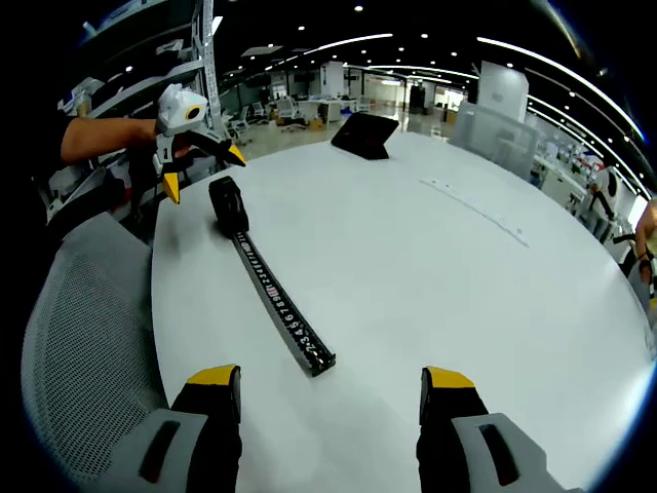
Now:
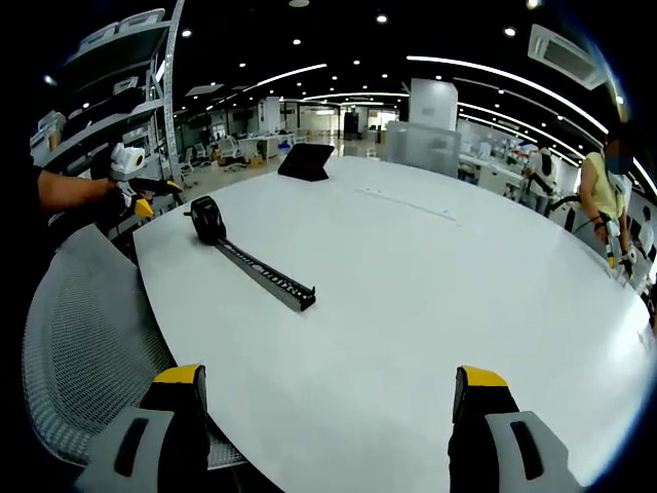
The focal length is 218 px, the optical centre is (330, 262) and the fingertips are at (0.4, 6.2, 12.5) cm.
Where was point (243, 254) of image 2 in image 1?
[261, 259]
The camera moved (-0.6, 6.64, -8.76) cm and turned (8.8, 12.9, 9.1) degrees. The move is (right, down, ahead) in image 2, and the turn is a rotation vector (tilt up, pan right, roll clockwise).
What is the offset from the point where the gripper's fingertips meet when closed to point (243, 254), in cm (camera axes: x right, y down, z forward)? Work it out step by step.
Same point in image 1: (261, 259)
Lens distortion: small
Corrected for the turn = (261, 259) rotated by (-8.8, -12.9, -9.1) degrees = (204, 311)
Disparity in y = 311 − 254 = 57 px
Pixels from centre = 311 − 262 = 49 px
Depth = (focal length × move down − pixels from centre × move ahead) / disparity = (218 × 6.64 − 49 × (-8.76)) / 57 = (1447.52 − (-429.24)) / 57 = 1876.76 / 57 = 32.9 cm
Right of the camera ≈ -13.9 cm
Down from the camera ≈ -1.3 cm
Offset = (right, down, depth) − fingertips = (-13.9, -1.3, 32.9) − (0.4, 6.2, 12.5) = (-14.3, -7.5, 20.4) cm
Between the fingers? no
